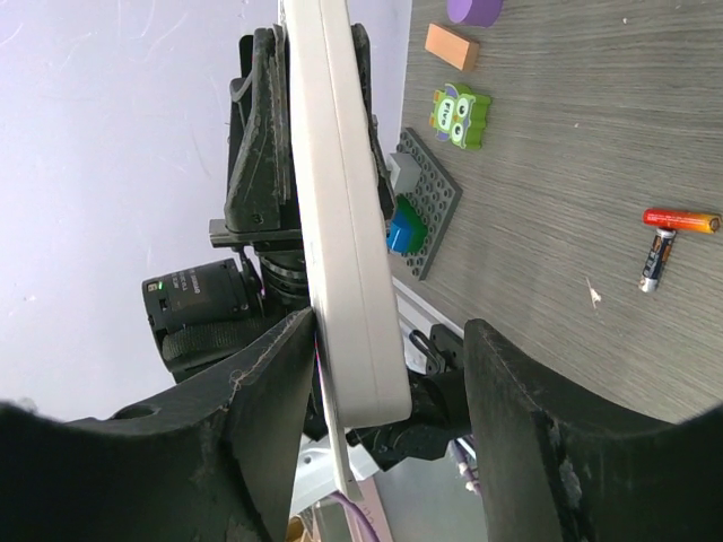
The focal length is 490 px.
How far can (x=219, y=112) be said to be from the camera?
1.880 feet

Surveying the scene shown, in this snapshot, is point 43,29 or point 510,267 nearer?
point 510,267

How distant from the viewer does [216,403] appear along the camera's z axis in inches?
3.20

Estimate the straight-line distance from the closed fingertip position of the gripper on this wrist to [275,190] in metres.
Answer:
0.075

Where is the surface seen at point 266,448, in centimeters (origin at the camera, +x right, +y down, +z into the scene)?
(-1.8, 3.4, 9.4)

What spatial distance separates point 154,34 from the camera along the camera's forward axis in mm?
522

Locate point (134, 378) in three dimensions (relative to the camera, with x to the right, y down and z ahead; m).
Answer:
(-0.293, 0.140, 0.654)

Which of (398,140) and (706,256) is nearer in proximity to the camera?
(706,256)

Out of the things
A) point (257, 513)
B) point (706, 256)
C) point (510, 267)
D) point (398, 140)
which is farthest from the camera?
point (398, 140)

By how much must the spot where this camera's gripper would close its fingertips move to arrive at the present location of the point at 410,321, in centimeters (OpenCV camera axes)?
(5.4, 4.5, 45.5)

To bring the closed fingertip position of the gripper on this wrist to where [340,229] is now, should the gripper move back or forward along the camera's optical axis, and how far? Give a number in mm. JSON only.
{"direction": "back", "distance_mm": 21}

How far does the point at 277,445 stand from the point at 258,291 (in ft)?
0.654

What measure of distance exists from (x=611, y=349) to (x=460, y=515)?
1.001 feet

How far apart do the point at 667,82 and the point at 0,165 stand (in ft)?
1.955

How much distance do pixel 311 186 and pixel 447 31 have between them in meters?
0.407

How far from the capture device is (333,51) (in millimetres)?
144

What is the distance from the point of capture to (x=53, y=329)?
0.595 metres

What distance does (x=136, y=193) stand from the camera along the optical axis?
57.3 centimetres

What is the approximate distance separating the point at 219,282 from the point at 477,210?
275mm

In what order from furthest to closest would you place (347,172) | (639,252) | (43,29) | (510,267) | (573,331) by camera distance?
(43,29), (510,267), (573,331), (639,252), (347,172)

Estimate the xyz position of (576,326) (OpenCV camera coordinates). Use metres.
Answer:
(0.168, 0.043, 0.368)

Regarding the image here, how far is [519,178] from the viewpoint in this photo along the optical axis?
41.2 centimetres

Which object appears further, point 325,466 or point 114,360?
point 114,360

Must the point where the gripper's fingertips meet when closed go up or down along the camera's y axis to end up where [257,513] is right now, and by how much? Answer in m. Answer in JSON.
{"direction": "down", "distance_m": 0.026}

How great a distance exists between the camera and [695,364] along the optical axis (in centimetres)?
28.5

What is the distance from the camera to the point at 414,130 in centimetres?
56.1

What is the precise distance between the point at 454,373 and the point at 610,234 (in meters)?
0.198
